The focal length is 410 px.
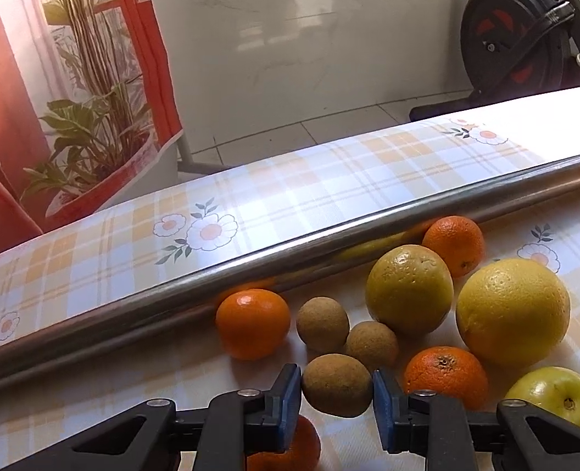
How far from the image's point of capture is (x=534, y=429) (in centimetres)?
7.4

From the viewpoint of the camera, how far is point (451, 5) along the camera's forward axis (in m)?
1.24

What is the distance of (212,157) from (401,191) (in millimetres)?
1087

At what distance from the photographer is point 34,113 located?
663 mm

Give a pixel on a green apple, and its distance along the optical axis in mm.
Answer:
(554, 397), 130 mm

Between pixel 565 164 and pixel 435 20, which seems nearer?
pixel 565 164

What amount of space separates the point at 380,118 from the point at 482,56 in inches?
16.51

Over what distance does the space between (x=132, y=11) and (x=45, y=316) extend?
2.620 ft

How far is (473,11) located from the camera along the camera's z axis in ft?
3.67

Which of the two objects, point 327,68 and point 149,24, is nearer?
point 149,24

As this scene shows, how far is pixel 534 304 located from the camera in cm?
16.0

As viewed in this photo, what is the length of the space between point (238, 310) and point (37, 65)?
734 mm

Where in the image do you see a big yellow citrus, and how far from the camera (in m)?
(513, 311), 0.160 m

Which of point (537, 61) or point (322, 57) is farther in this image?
point (322, 57)

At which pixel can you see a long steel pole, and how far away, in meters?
(288, 257), 0.229 meters

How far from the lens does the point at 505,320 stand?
16.1 centimetres

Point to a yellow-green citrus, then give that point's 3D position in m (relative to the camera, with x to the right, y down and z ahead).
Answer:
(410,289), at (0.057, 0.025, 0.190)

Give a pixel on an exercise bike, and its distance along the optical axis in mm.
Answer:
[518,43], 954 mm

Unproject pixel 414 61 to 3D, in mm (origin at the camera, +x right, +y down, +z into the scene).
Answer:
(437, -648, 1360)

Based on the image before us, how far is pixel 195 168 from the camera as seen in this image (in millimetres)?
1166

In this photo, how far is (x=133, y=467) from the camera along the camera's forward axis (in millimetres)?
63

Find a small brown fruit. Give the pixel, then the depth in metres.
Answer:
[337,385], 0.138 metres

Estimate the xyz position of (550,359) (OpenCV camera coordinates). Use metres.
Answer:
(0.140, 0.065, 0.182)
